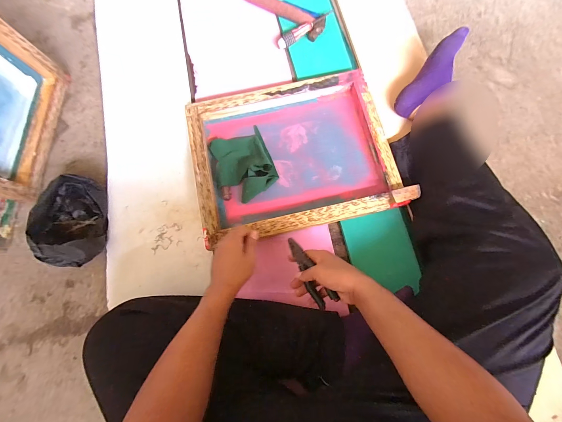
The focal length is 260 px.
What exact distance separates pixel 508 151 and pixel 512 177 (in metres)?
0.075

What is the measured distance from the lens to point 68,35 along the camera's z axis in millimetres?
739

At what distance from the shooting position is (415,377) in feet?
1.157

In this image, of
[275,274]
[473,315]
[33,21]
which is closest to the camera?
[473,315]

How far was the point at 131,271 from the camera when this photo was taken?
601 millimetres

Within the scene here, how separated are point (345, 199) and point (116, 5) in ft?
2.724

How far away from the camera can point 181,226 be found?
0.626m

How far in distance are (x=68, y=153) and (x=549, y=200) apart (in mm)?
1209

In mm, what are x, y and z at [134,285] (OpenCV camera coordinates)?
(-335, 169, 600)

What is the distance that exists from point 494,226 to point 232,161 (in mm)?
552

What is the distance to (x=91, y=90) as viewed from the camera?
2.301ft

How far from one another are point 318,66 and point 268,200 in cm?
40.6

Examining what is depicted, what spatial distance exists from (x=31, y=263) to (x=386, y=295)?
2.617ft

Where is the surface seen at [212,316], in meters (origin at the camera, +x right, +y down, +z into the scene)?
(-0.108, 0.167, 0.415)

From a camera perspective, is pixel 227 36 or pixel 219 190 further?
pixel 227 36

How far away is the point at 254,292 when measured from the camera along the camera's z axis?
22.82 inches

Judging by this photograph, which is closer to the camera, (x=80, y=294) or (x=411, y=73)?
(x=80, y=294)

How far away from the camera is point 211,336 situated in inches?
15.75

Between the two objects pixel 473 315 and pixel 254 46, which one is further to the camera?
pixel 254 46

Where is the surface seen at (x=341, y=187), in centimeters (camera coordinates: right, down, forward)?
(14.9, -5.9, 65.1)

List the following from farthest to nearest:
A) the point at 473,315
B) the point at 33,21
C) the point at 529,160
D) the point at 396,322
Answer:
1. the point at 33,21
2. the point at 529,160
3. the point at 473,315
4. the point at 396,322

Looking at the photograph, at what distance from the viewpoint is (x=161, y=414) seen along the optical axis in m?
0.316

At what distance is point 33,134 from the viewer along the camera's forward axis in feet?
2.090
